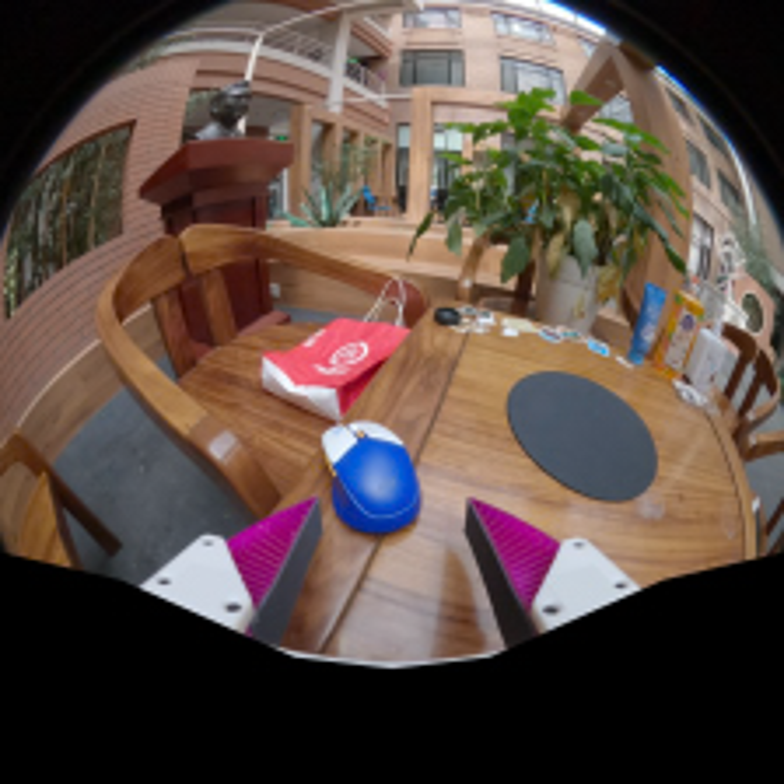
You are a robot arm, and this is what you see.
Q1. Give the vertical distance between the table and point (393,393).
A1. 0.000 m

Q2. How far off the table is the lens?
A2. 0.206 m

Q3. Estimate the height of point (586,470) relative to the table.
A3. 0.000 m

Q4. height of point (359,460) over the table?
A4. 0.040 m

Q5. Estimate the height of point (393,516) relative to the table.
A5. 0.023 m

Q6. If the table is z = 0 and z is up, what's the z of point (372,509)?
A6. 0.027 m

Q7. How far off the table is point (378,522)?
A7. 0.020 m

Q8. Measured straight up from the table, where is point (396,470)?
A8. 0.038 m

